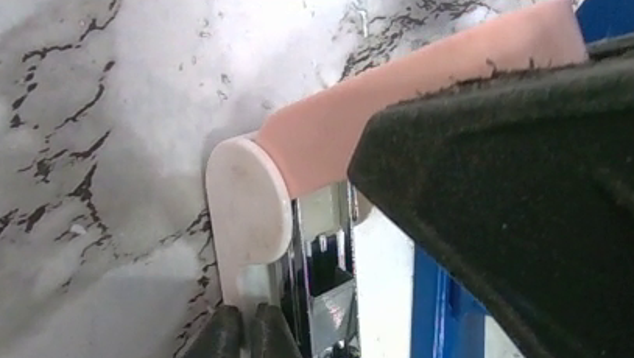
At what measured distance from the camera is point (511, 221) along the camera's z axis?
8.5 centimetres

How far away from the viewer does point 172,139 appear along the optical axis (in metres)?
0.14

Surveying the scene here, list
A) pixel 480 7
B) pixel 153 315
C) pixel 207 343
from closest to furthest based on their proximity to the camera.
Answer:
pixel 207 343 → pixel 153 315 → pixel 480 7

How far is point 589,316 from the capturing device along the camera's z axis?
8.1 centimetres

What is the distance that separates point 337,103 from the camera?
0.376 ft

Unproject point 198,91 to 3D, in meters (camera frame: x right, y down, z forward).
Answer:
(-0.025, -0.018, 0.141)

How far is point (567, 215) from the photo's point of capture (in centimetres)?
7.9

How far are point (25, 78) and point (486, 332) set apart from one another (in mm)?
141

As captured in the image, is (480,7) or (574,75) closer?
(574,75)

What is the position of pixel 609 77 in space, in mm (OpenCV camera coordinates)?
(30, -10, 72)

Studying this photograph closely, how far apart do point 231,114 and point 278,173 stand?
28mm

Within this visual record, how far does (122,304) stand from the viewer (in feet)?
0.44

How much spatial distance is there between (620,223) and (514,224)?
0.52 inches

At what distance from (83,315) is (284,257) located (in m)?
0.04

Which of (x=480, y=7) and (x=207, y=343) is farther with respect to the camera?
(x=480, y=7)

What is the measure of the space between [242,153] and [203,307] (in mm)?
40

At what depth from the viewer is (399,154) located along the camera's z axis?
9.5cm

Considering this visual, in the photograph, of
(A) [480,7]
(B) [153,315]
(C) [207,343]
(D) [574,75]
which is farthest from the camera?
(A) [480,7]

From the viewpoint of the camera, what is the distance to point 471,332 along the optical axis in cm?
20.0

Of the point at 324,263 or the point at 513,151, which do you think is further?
the point at 324,263

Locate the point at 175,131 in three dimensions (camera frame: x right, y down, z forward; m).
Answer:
(-0.029, -0.010, 0.138)

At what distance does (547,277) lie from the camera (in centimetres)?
8.4

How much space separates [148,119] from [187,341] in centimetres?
5.0
